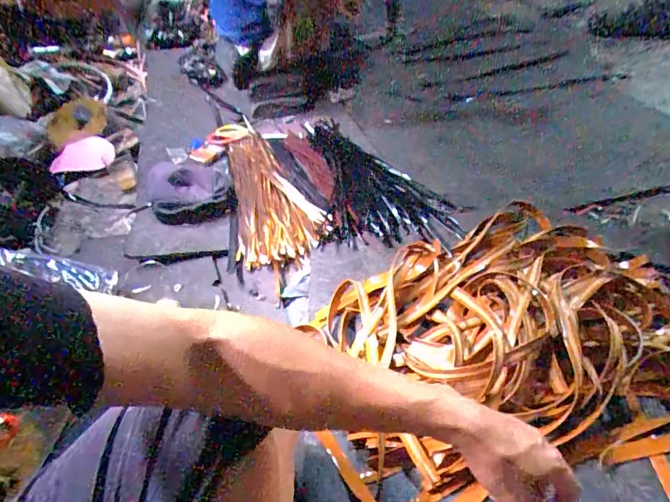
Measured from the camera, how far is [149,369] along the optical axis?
0.306m

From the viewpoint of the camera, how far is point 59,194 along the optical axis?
1.084 metres

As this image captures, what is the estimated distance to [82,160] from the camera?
1144 millimetres

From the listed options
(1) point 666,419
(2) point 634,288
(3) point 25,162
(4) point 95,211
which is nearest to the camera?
(1) point 666,419

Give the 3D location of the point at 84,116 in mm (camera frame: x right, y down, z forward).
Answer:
(-785, -420, 1307)

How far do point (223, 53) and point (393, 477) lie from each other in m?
1.593

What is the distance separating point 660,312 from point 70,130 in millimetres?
1478

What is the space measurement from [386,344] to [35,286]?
426 millimetres

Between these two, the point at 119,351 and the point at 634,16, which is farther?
the point at 634,16

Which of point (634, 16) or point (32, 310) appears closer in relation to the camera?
point (32, 310)

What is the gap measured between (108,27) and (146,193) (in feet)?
3.495

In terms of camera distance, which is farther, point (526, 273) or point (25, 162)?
point (25, 162)

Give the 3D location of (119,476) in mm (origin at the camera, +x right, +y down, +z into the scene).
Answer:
(-167, 175, 327)

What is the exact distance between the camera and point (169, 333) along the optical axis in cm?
30.8

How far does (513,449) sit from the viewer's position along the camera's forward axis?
34.5cm

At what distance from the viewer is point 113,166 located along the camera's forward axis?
3.662 feet

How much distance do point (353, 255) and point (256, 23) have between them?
83.9 centimetres

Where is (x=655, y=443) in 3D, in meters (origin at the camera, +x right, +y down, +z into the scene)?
(0.345, 0.206, 0.447)

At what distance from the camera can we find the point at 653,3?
111.9 centimetres

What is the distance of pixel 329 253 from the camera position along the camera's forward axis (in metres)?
0.773

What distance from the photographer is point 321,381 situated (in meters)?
0.329

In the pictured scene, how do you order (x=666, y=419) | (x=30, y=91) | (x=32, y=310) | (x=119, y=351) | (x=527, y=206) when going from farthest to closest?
1. (x=30, y=91)
2. (x=527, y=206)
3. (x=666, y=419)
4. (x=119, y=351)
5. (x=32, y=310)

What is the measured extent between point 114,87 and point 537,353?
1606 millimetres
